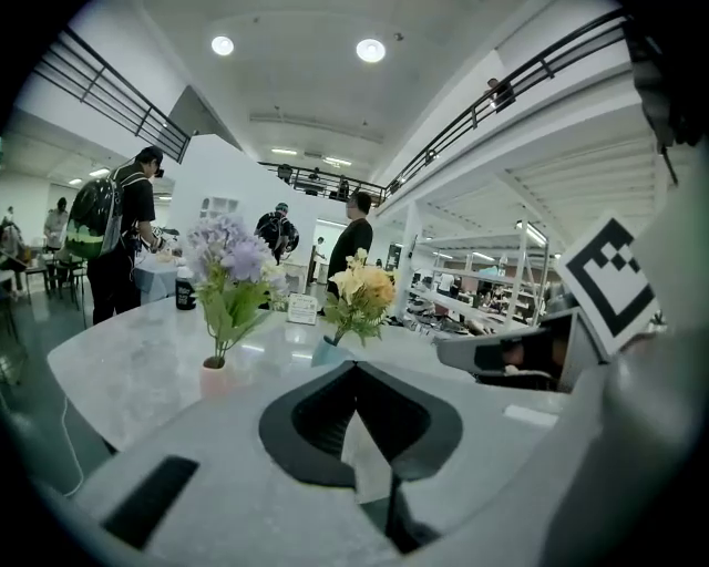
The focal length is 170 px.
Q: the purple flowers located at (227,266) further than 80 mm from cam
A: Yes.
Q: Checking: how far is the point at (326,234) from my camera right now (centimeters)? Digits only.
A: 573.4
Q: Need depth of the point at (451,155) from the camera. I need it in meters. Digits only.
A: 1.777
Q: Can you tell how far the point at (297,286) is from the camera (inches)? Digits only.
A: 131.9
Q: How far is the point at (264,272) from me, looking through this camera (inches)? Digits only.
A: 6.7
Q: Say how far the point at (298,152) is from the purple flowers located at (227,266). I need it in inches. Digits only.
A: 350.8
